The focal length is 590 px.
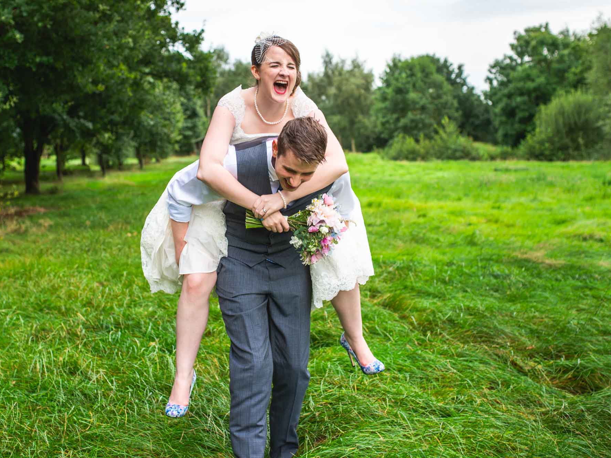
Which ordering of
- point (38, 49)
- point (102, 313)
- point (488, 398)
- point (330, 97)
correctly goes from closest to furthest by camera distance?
point (488, 398)
point (102, 313)
point (38, 49)
point (330, 97)

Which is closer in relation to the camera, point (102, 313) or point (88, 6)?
point (102, 313)

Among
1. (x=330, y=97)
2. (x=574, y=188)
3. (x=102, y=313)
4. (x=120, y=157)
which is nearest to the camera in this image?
(x=102, y=313)

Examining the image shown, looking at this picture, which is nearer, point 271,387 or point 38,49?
point 271,387

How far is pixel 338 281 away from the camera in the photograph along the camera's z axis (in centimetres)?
350

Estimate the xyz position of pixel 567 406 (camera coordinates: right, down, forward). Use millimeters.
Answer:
(1907, 1295, 4256)

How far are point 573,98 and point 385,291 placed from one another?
135ft

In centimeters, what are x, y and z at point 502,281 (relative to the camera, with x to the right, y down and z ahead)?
(260, 69, 773)

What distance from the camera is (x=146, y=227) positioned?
371cm

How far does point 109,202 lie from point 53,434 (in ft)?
55.7

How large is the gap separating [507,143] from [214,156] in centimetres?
6096

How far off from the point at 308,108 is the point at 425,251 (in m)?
6.63

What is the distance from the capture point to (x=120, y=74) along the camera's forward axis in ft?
51.5

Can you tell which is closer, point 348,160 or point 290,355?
point 290,355

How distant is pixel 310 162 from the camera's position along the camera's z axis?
2.92 m

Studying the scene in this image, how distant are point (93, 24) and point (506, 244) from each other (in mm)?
9519

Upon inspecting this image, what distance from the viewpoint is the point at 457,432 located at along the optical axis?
12.2 ft

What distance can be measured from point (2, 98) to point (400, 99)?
56.5m

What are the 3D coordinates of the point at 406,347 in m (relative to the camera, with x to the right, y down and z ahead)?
(0.92, 1.08, 5.32)

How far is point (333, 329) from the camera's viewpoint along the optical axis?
5.85 meters

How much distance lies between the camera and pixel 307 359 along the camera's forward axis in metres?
3.46

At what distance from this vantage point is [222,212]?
3448 millimetres

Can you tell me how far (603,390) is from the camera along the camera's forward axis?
439 cm
